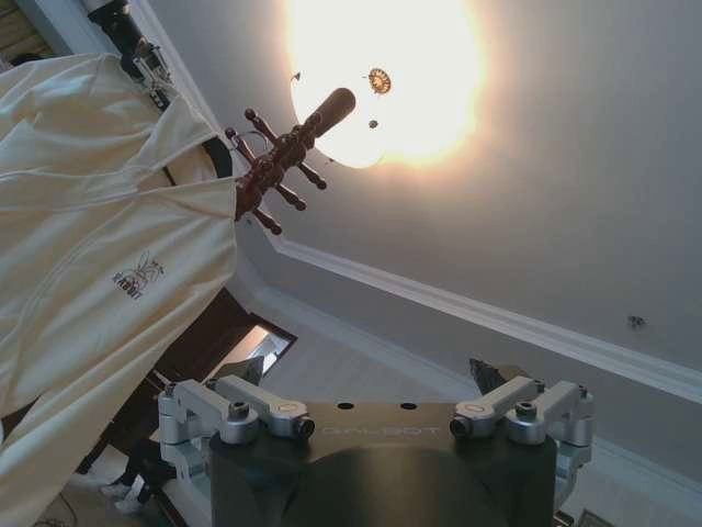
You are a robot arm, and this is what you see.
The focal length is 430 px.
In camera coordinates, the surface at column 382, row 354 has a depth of 4.23 m.
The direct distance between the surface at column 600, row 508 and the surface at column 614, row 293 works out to 1.59 m.
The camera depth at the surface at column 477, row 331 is 3.02 m.
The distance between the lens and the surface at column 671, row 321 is 2.11 m.
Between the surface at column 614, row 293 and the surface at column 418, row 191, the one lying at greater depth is the surface at column 418, row 191.
